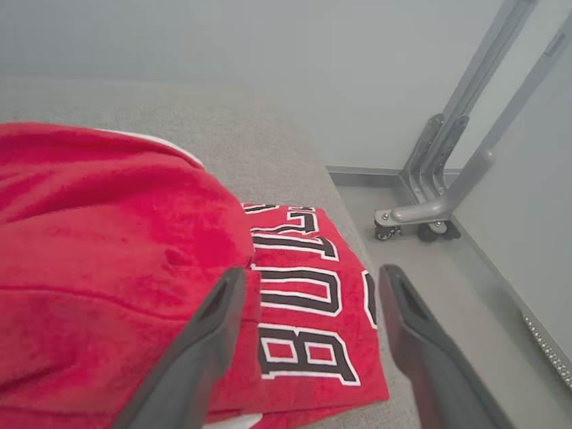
Depth-wise, which is further back, pixel (458, 223) or pixel (312, 181)? pixel (458, 223)
From this vantage point, how far off is pixel (244, 57)? Don't use digits. sixty centimetres
Which sits closer to the camera, pixel (279, 31) or pixel (446, 91), in this frame? pixel (279, 31)
